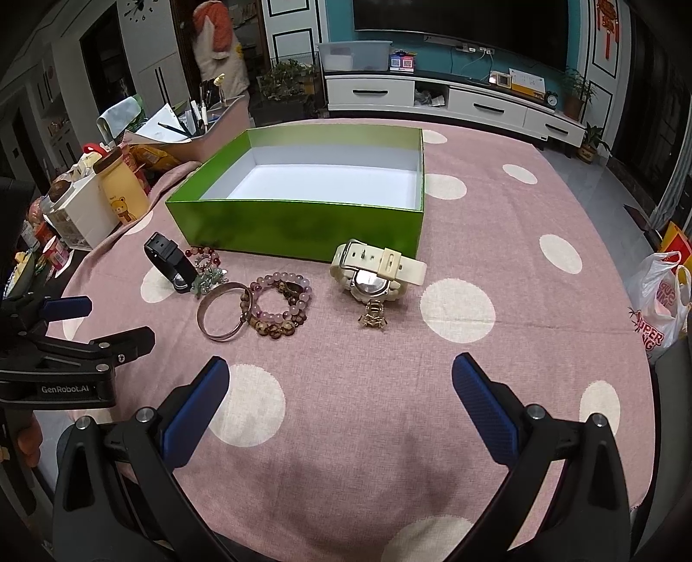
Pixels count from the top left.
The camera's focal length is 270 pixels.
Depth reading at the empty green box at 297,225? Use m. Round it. 0.23
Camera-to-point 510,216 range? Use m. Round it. 0.30
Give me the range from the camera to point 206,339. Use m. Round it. 0.22
